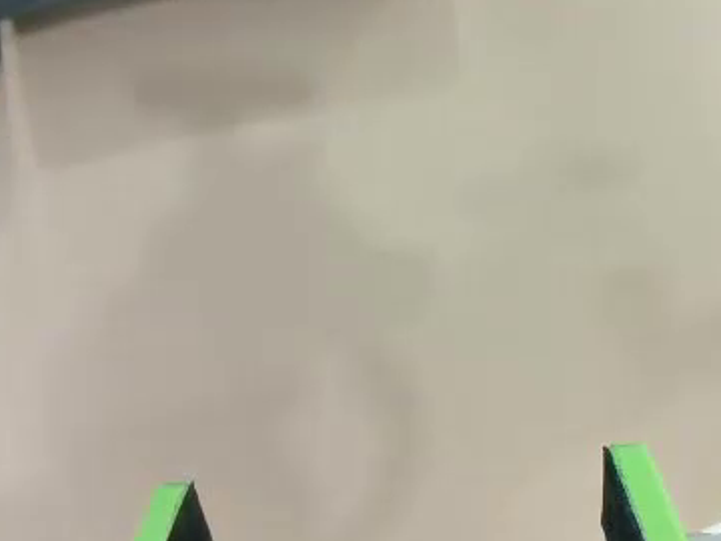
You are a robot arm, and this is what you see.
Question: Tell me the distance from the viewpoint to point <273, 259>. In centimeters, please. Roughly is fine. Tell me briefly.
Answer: 36 cm, roughly.

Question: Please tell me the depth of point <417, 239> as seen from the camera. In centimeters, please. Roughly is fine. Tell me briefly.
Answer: Looks like 37 cm.

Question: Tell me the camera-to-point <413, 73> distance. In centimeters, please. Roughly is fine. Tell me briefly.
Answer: The depth is 36 cm.

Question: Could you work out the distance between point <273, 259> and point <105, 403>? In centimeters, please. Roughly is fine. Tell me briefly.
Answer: It comes to 12 cm.

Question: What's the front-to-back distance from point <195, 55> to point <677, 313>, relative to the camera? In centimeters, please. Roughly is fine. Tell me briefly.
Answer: 6 cm, approximately.

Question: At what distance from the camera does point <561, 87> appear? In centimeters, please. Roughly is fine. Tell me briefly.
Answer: Around 37 cm.

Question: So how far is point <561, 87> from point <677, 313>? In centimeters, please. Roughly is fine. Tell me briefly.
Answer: 15 cm

